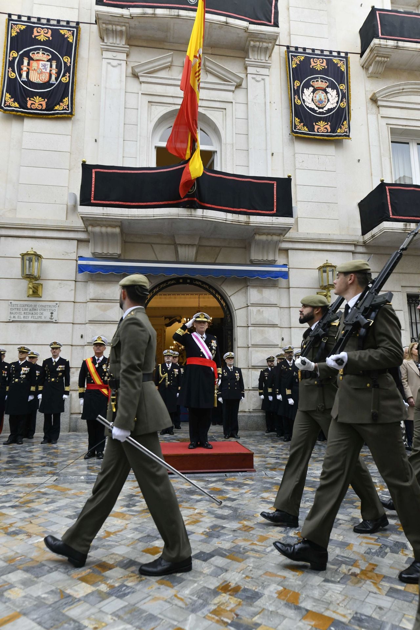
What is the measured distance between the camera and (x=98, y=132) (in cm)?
1105

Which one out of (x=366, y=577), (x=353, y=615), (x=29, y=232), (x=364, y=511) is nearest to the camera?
(x=353, y=615)

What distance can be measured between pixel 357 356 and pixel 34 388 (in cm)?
734

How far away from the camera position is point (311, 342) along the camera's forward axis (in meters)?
4.20

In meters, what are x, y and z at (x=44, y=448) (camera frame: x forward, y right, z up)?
(7.82, -2.96, -2.39)

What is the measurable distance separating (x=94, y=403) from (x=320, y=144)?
9227 mm

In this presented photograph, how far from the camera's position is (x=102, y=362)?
25.2 feet

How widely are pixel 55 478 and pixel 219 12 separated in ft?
38.3

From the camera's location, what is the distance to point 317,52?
486 inches

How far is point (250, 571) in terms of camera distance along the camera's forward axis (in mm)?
2916

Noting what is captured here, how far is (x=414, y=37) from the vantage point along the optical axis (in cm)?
1238

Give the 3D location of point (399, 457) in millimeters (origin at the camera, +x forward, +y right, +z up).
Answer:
(2910, 1257, -945)

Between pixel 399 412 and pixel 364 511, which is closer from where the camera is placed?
pixel 399 412

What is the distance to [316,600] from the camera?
2.56m

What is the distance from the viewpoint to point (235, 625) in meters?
2.30

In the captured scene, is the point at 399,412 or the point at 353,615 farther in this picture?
the point at 399,412

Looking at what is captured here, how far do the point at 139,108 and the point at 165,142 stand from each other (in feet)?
3.56

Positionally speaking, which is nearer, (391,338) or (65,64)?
(391,338)

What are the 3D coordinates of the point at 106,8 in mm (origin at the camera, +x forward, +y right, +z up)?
(10961, -2583, 7674)

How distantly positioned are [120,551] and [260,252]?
870 centimetres

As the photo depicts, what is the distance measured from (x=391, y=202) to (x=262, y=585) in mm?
10266

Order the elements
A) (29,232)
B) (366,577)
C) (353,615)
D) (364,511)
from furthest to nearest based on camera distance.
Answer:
(29,232) > (364,511) > (366,577) > (353,615)

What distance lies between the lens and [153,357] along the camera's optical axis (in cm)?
321
